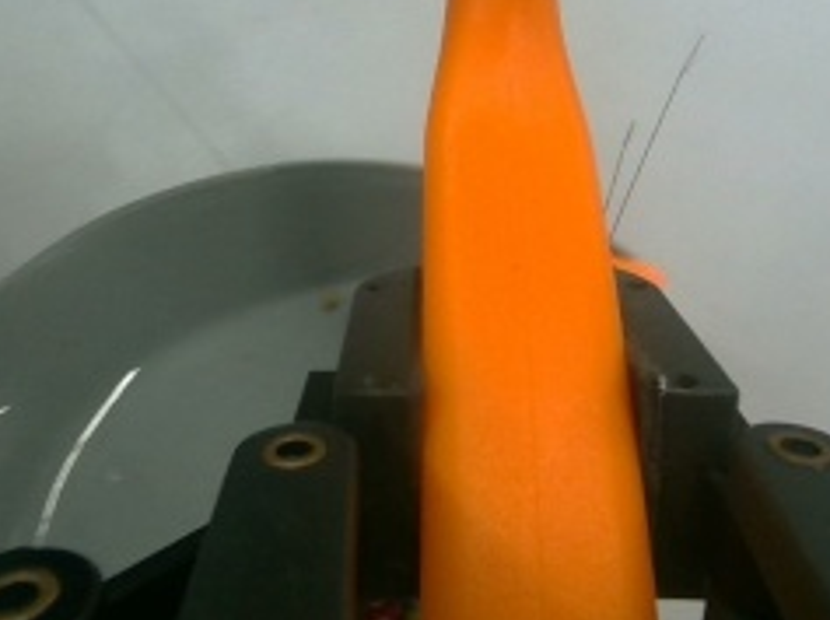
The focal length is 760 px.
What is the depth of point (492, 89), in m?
0.107
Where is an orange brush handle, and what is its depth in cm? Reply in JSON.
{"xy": [541, 593], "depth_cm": 7.2}
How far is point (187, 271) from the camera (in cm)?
20.5
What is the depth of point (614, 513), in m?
0.076
